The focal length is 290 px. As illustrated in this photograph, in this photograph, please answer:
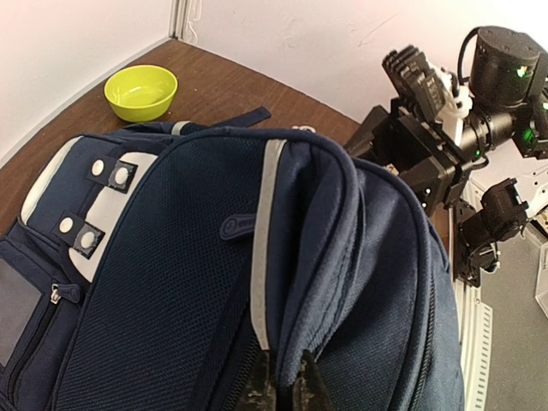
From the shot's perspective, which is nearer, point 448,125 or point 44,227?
point 448,125

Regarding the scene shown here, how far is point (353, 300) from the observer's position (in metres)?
0.105

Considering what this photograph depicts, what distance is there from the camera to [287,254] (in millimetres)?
99

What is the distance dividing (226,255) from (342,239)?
0.197 feet

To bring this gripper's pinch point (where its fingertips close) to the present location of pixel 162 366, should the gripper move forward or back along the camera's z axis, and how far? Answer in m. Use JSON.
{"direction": "forward", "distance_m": 0.026}

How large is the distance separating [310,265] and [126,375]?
4.89 inches

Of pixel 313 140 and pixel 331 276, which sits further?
pixel 313 140

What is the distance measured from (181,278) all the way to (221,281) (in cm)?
2.2

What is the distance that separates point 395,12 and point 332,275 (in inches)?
21.34

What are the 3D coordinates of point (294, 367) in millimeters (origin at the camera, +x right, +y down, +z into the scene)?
(4, 45, 76)

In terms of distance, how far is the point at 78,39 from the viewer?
0.332m

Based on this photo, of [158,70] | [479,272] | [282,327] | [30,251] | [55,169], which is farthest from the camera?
[479,272]

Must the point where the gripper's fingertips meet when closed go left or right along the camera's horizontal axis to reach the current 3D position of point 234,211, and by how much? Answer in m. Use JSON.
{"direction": "left", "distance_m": 0.023}

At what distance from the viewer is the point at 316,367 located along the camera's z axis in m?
0.077

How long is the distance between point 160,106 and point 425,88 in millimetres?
350

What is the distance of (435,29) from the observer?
1.331ft

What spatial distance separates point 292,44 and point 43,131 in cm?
50.4

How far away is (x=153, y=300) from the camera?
133 mm

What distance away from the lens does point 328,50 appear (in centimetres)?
52.4

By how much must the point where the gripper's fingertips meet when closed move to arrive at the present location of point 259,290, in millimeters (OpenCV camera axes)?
(-9, -27, 2)

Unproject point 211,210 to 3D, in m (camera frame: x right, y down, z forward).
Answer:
(-0.034, -0.002, 0.138)

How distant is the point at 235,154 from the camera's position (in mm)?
136

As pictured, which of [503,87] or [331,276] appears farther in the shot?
[503,87]

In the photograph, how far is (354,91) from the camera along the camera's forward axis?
56.9 centimetres

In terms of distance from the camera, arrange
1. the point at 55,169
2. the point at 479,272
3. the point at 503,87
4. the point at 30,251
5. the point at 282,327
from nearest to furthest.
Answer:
the point at 282,327 < the point at 503,87 < the point at 30,251 < the point at 55,169 < the point at 479,272

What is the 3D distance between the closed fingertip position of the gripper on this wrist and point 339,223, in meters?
0.053

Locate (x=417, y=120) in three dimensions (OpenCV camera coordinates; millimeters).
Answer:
(113, -78, 212)
